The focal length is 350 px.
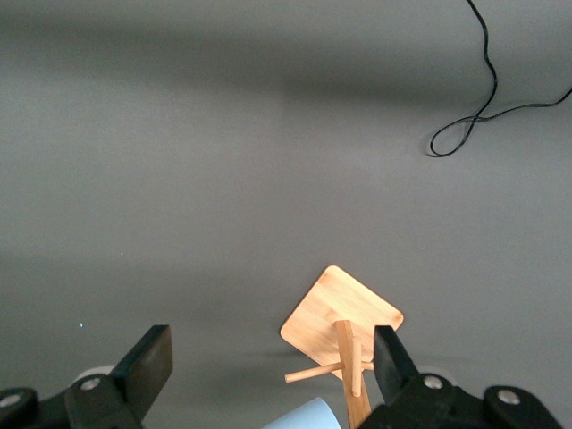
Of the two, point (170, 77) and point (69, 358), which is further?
point (69, 358)

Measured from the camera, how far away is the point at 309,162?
0.596 meters

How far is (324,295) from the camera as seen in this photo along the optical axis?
601mm

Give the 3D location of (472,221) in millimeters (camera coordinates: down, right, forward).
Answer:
(9, 314, 587)

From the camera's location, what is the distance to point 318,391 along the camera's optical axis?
24.75 inches

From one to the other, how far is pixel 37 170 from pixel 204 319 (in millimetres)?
409

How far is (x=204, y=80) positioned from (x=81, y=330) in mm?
514

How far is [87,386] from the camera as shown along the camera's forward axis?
0.104m

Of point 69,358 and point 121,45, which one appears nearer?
point 121,45

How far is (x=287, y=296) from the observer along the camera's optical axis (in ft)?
2.025

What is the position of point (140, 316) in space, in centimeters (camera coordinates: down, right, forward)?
(18.7, -27.4, 63.8)

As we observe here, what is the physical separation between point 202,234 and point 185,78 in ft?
0.900

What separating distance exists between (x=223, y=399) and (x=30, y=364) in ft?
1.244

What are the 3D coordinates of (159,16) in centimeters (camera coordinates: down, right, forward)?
(-34.4, -22.2, 59.1)

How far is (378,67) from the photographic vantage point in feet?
1.891

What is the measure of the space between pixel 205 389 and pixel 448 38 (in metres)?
0.749

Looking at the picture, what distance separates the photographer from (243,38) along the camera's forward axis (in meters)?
0.585

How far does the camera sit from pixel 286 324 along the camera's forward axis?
2.009 feet

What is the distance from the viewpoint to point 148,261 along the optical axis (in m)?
0.628

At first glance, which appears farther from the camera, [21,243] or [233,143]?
[21,243]

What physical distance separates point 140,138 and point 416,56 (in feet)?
1.619
